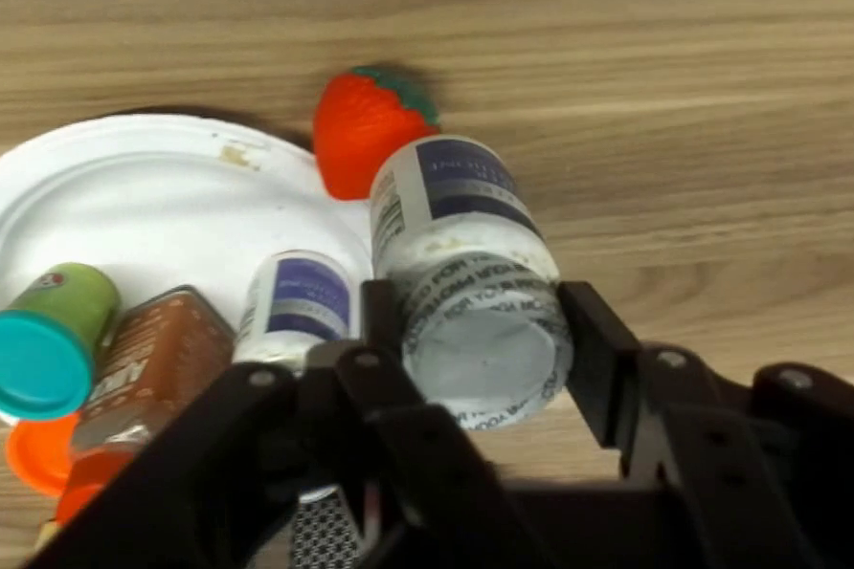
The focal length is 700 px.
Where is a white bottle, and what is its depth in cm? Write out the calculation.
Location: (447, 209)
Endpoints: (372, 223), (525, 204)
Size in pixels = √((525 − 372)² + (223 − 204)²) = 154 px
True size ≈ 4.1 cm
Distance = focal length × true size / size in pixels = 700 × 4.1 / 154 = 18.6 cm
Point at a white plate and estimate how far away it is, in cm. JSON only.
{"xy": [162, 198], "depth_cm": 29.7}
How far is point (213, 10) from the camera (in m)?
0.26
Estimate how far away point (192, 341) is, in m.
0.30
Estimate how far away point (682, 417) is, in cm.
10.1
